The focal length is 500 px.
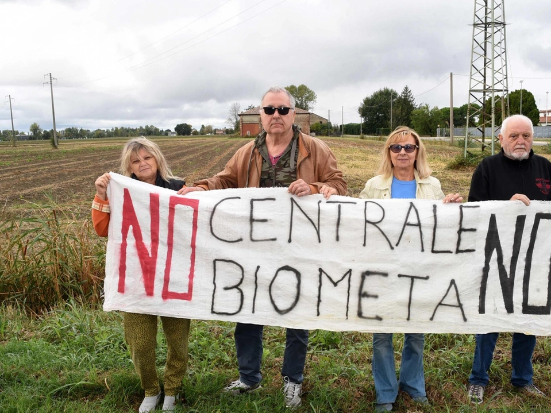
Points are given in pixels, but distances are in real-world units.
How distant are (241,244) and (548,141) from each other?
4057cm

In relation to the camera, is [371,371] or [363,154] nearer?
[371,371]

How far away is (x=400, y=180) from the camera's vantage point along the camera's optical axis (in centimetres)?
329

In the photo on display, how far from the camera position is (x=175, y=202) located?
337 centimetres

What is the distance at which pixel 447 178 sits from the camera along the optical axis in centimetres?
1860

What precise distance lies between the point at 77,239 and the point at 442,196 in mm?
3808

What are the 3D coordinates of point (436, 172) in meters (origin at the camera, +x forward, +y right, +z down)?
(20.92, 6.80, -1.43)

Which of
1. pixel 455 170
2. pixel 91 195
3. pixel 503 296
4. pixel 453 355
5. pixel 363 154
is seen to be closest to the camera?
pixel 503 296

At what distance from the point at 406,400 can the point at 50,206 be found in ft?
14.8

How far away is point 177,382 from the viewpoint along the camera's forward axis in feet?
10.6

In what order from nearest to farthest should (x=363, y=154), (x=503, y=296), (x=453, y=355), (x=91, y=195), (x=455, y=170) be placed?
(x=503, y=296) < (x=453, y=355) < (x=91, y=195) < (x=455, y=170) < (x=363, y=154)

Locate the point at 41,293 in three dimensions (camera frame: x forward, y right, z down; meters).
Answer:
(5.21, -2.35, 0.87)

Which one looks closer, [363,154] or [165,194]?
[165,194]

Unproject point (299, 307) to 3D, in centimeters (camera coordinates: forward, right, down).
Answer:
(331, 16, 66)

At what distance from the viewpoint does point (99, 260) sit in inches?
207

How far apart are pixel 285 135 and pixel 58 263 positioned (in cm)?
310

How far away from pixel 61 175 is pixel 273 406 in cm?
2281

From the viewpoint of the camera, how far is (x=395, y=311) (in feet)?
10.6

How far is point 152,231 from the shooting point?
3386mm

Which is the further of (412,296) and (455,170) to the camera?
(455,170)

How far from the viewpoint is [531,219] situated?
319 centimetres

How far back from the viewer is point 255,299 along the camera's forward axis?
3.34m

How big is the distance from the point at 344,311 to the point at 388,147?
1102 millimetres
